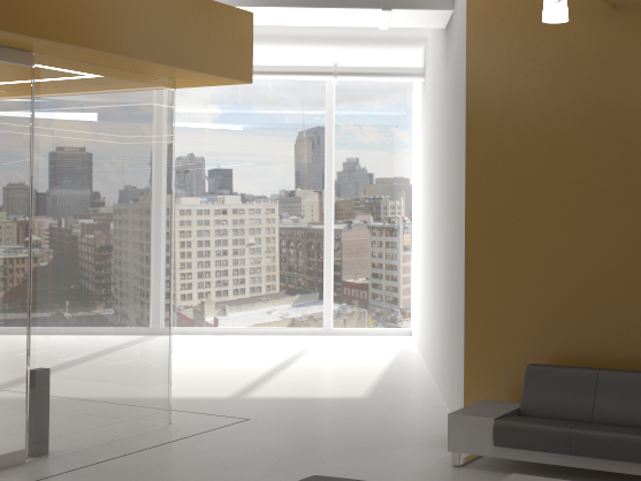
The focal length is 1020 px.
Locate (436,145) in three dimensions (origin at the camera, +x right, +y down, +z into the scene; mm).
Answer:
(1416, -1156, 12334)

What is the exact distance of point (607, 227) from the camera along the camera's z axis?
847cm

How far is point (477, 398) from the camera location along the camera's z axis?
913cm

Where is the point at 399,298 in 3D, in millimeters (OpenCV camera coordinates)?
(1347, 981, 17264)

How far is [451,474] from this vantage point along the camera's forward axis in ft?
25.9

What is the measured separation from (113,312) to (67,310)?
0.55 meters

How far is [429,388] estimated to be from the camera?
11895 mm

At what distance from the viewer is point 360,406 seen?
35.3 feet

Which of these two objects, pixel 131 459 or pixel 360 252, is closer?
pixel 131 459

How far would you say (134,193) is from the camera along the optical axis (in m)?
9.39

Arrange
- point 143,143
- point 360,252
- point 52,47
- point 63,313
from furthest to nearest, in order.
1. point 360,252
2. point 143,143
3. point 63,313
4. point 52,47

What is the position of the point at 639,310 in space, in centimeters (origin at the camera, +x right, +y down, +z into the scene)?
(265, 58, 834)

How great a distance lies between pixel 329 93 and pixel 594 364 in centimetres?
957

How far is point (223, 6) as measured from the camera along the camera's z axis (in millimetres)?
9630

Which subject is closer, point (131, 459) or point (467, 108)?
point (131, 459)

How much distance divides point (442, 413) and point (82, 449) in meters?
3.55

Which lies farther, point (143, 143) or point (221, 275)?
point (221, 275)

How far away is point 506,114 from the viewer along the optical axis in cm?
893

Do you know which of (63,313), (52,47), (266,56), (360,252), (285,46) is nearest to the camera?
(52,47)

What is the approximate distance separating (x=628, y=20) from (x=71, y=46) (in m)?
4.53

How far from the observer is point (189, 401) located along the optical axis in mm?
11159

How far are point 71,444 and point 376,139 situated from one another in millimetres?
9544

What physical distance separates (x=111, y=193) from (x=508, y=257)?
11.6 feet
